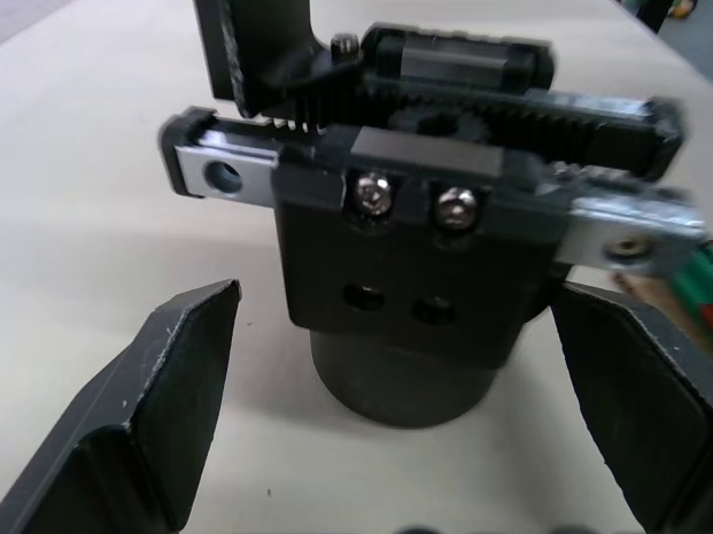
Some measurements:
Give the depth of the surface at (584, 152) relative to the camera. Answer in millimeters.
79
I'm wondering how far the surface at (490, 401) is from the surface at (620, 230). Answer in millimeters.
58
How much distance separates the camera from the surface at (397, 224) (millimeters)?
60
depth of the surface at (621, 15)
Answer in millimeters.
324
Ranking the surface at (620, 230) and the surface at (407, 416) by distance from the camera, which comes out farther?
surface at (407, 416)
